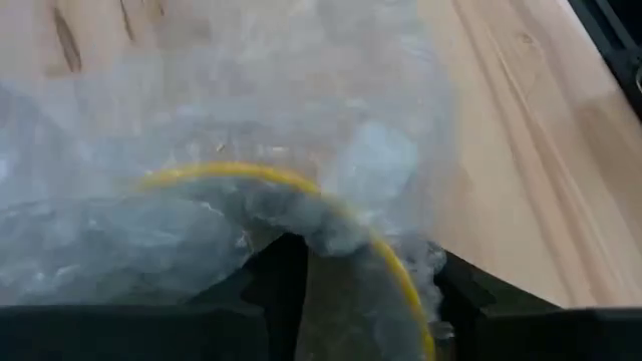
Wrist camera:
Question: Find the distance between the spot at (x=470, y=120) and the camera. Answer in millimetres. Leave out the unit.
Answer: 181

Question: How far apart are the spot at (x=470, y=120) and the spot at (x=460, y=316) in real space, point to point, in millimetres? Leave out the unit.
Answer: 143

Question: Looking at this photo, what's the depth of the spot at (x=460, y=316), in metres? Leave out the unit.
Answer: 0.064

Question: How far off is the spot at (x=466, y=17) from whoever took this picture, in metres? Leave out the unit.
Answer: 0.199

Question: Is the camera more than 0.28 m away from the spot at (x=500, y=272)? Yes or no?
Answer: No

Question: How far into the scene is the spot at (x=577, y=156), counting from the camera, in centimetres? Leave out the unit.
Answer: 17.1

